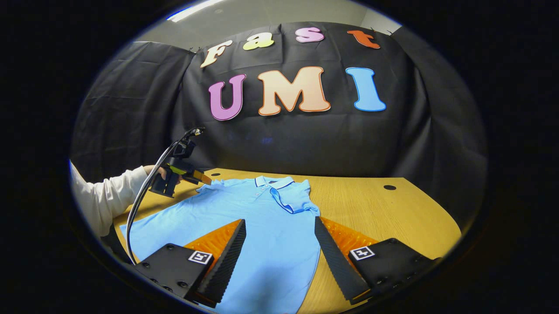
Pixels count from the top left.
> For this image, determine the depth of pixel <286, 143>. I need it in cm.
It's about 69.3 cm away.
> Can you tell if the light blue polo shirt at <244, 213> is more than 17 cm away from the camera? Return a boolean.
True
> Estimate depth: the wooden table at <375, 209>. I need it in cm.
Somewhere near 30.9 cm.
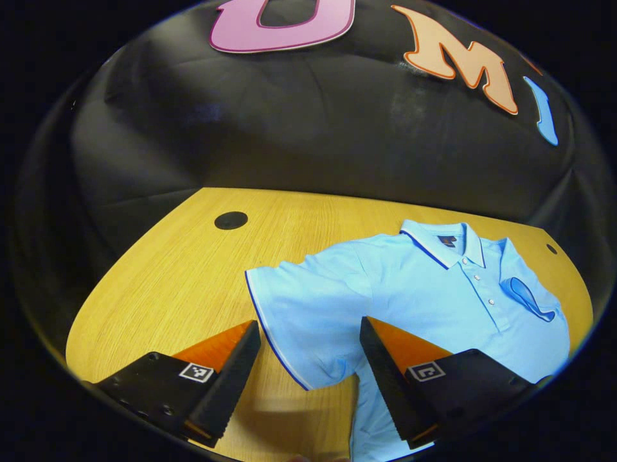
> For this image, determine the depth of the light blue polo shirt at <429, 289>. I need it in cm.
It's about 19.3 cm away.
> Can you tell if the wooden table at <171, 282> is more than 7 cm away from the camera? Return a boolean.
True
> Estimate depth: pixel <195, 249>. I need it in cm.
Somewhere near 23.5 cm.
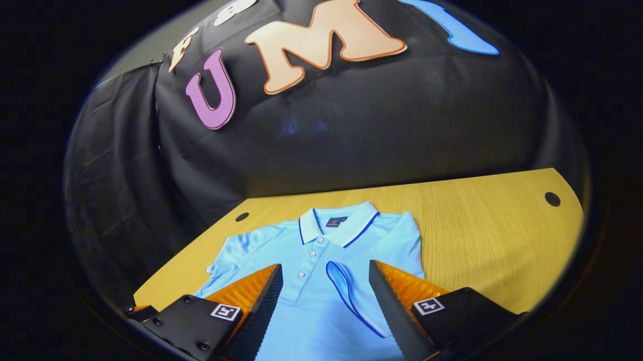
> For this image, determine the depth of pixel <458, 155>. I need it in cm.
It's about 31.2 cm away.
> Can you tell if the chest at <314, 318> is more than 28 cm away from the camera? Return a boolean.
False
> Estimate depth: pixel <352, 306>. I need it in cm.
Somewhere near 15.4 cm.
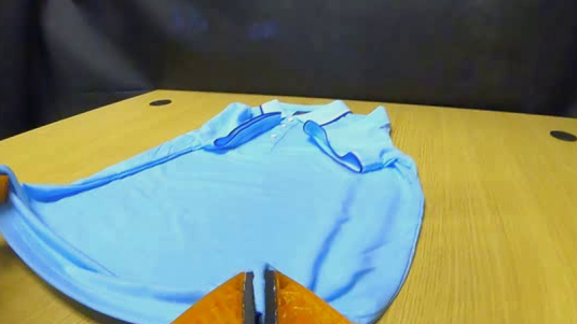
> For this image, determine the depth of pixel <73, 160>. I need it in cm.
It's about 44.4 cm away.
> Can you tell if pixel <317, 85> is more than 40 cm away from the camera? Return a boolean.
True
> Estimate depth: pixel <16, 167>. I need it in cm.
Somewhere near 41.2 cm.
